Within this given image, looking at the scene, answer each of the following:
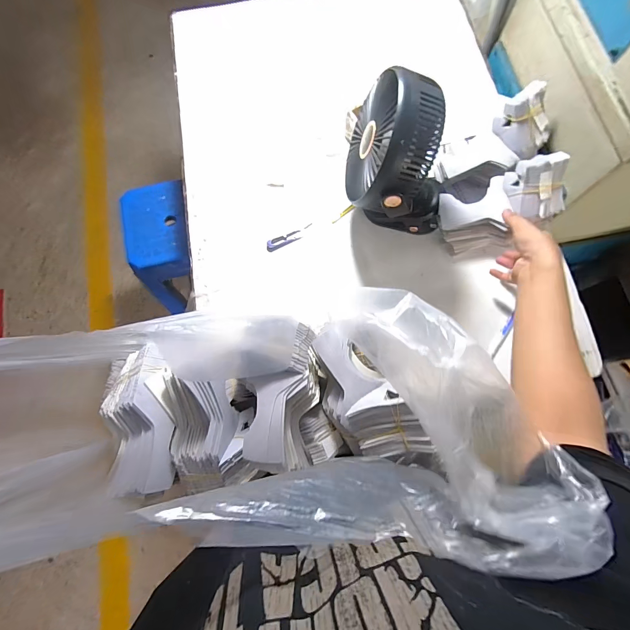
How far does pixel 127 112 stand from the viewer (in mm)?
1726

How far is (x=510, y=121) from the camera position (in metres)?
0.598

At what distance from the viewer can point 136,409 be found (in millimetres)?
424

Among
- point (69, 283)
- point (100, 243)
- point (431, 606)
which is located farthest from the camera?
point (100, 243)

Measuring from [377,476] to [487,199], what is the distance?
20.81 inches

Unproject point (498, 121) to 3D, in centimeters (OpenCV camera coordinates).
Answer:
(34.8, -36.7, 62.9)

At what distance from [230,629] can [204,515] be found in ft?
0.256

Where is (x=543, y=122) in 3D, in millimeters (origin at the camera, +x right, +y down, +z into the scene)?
(423, -357, 614)

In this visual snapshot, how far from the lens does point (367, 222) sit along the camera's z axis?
68.0 centimetres

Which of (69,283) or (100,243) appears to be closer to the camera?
(69,283)

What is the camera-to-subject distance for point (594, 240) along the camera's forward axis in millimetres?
908

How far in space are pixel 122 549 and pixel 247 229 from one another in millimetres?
1288

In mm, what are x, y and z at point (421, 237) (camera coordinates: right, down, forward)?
(212, -154, 656)

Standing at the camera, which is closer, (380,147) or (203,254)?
(380,147)

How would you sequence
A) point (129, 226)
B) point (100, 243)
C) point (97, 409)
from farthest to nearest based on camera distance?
point (100, 243) → point (129, 226) → point (97, 409)

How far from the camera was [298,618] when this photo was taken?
22.7 centimetres

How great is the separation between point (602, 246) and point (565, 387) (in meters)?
0.806

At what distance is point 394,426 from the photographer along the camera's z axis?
408 millimetres

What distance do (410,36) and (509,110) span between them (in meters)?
0.446

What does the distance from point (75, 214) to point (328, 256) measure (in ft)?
5.072

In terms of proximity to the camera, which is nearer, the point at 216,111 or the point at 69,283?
the point at 216,111

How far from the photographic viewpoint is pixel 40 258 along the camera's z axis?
1600 millimetres

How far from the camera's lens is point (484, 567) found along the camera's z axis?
238 millimetres
